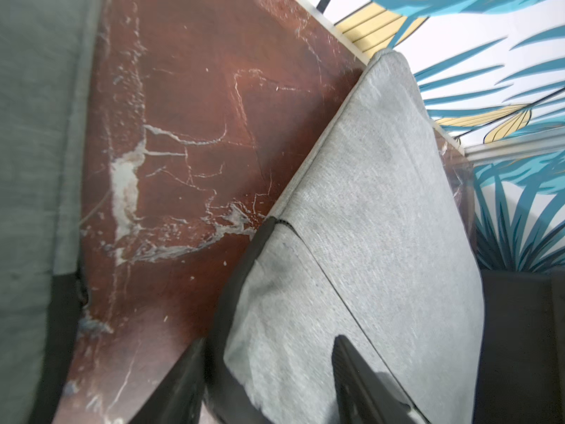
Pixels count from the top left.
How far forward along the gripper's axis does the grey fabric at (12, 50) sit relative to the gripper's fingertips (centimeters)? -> Approx. 2.1 cm.
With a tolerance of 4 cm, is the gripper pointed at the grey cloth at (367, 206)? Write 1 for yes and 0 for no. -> 0
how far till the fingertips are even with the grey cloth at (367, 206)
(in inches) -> Approx. 3.5 in.
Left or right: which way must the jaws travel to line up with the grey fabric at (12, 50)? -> Left.
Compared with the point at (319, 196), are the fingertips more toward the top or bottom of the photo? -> Bottom.
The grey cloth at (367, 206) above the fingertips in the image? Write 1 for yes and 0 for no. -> 1.
